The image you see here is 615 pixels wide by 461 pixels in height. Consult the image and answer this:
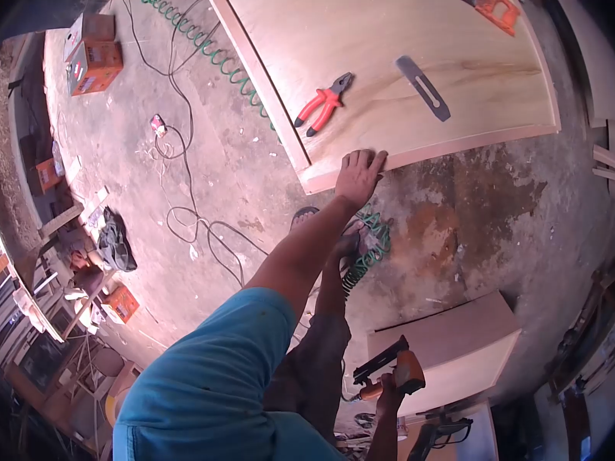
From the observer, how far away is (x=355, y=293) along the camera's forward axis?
1.117 m

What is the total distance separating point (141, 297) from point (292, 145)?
68.96 inches

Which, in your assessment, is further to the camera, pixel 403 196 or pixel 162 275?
pixel 162 275

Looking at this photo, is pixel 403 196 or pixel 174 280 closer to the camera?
pixel 403 196

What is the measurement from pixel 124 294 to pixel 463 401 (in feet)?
10.748

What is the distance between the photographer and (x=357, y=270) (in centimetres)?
92.5

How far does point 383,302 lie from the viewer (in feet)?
3.716

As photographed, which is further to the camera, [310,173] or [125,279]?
[125,279]

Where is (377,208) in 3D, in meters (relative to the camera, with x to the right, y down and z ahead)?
(0.277, -0.087, 0.906)

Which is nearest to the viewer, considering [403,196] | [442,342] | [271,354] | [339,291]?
[271,354]

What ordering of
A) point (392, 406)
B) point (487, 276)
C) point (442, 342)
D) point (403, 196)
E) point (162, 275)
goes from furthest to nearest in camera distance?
point (162, 275) > point (442, 342) > point (487, 276) > point (403, 196) > point (392, 406)

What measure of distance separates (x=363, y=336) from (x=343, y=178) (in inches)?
41.92

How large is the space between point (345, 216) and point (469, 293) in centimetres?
104.0

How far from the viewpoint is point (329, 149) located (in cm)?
53.6

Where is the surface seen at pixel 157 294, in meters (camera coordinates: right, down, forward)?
(-1.098, 0.463, 1.431)

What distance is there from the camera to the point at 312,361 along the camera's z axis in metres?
0.576

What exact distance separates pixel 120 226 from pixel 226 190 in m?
0.819

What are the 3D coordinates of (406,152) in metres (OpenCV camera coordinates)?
(0.228, -0.180, 0.492)

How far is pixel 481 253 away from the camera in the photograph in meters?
0.924

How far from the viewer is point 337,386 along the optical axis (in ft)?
1.732

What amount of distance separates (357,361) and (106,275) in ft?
6.458

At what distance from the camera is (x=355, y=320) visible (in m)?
1.205

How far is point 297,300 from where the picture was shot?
0.295 meters
